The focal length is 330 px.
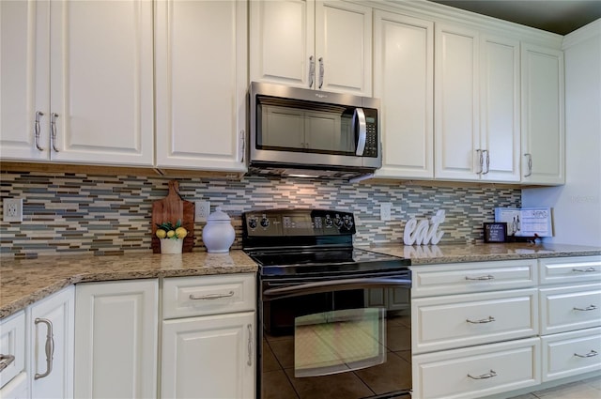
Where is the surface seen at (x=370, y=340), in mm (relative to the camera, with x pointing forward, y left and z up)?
(1634, -348, -700)

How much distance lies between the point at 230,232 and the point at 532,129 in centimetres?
228

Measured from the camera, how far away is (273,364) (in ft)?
4.71

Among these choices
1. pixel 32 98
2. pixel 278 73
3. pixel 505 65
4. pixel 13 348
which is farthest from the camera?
pixel 505 65

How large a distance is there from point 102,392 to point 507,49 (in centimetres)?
308

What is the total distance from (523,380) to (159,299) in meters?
2.08

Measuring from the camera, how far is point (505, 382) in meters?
1.89

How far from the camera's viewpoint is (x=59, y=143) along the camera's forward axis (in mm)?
1477

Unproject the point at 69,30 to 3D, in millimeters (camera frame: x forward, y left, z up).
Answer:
(1497, 1054, 769)

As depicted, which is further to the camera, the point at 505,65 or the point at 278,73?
the point at 505,65

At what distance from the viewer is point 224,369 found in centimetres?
142

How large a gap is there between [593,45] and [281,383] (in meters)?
3.01

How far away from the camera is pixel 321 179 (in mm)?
2227

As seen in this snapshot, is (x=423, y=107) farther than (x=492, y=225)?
No

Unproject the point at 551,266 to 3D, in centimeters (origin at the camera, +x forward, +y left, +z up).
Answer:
(201, -153, -41)

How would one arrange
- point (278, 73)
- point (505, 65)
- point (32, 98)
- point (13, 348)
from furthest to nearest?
point (505, 65)
point (278, 73)
point (32, 98)
point (13, 348)

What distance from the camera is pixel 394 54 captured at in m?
2.04

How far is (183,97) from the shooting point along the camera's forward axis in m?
1.66

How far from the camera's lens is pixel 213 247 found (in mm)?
1859

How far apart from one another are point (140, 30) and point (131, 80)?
0.25 m

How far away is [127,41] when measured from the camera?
1.58m

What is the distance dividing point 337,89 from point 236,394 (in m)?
1.65

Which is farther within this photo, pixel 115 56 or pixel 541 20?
pixel 541 20
